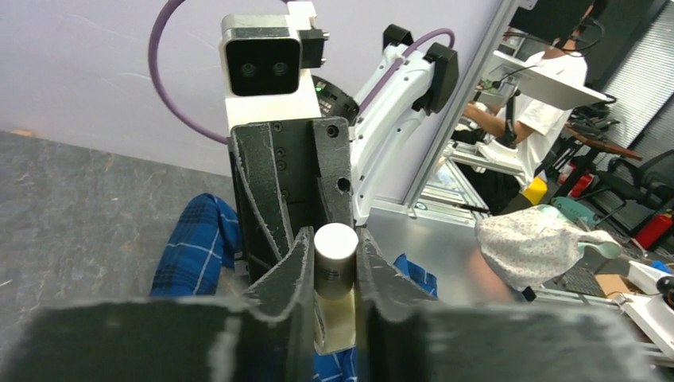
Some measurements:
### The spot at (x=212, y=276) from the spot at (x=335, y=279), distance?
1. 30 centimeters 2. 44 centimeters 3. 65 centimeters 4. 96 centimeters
2

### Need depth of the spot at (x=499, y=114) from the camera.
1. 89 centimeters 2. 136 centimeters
2

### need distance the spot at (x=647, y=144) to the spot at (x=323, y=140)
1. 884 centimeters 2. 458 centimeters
2

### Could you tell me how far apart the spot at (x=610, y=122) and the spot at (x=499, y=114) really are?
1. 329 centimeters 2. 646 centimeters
1

